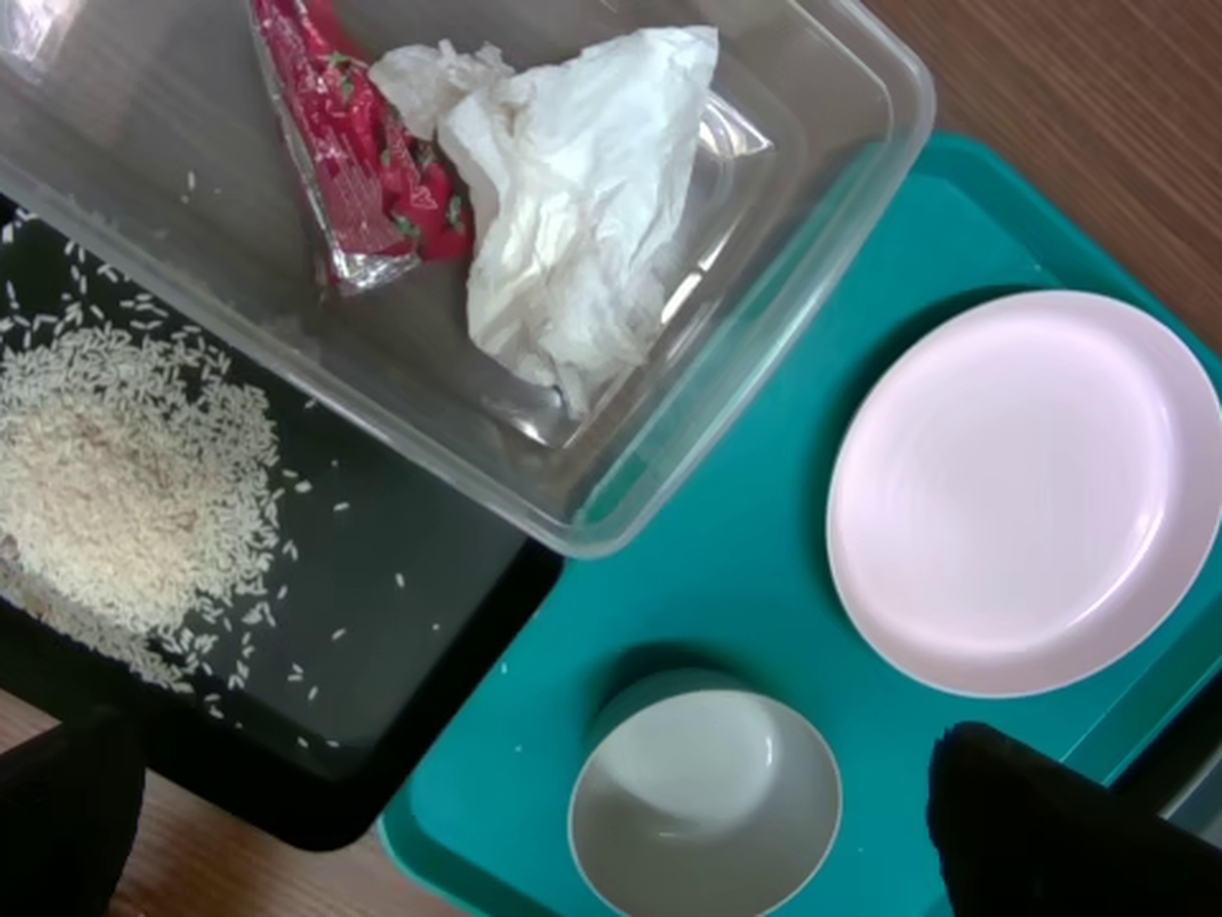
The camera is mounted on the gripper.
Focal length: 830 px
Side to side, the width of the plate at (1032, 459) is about 189 millimeters.
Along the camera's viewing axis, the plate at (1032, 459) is 381 millimeters out.
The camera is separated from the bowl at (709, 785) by 407 millimeters.
